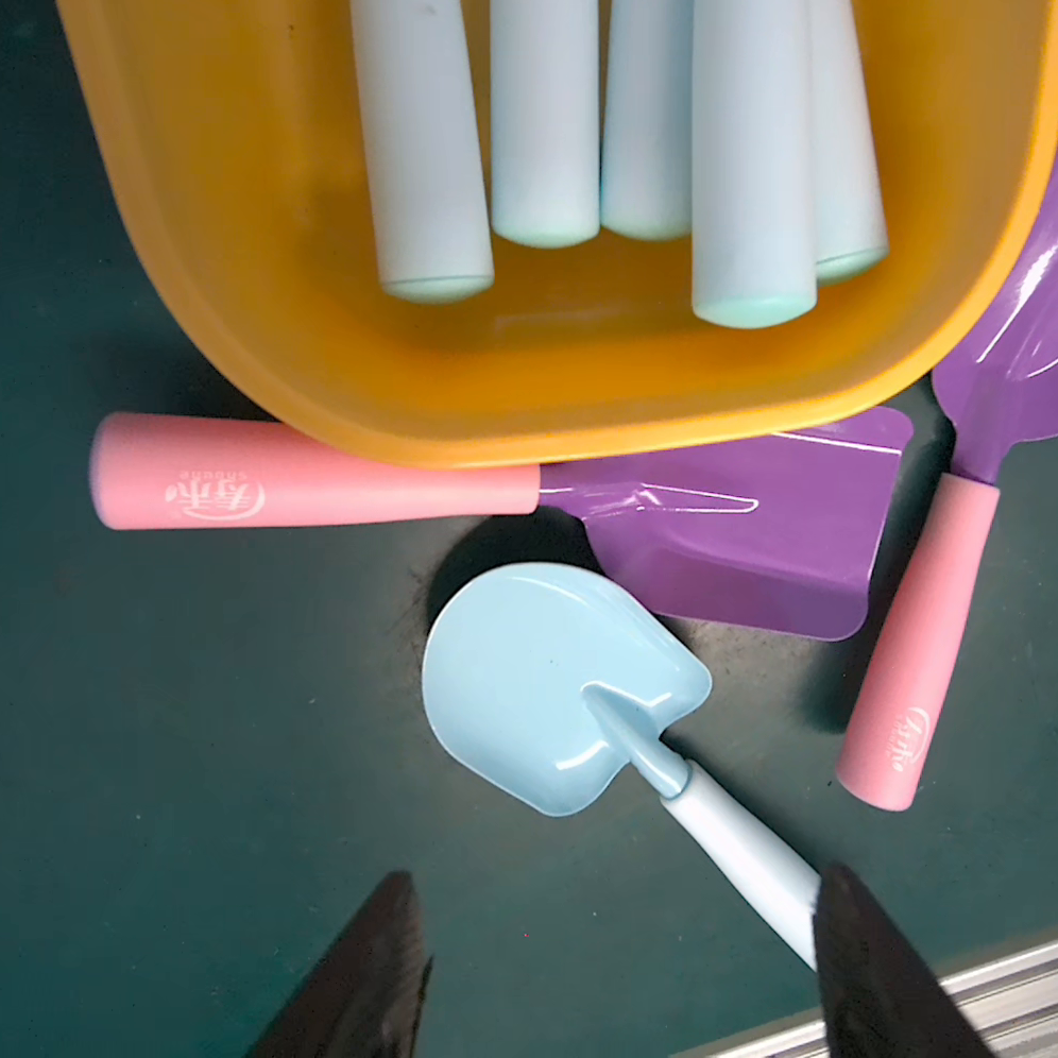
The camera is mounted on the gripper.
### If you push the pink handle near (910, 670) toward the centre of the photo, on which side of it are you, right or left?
right

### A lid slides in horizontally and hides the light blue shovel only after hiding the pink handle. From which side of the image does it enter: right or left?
right

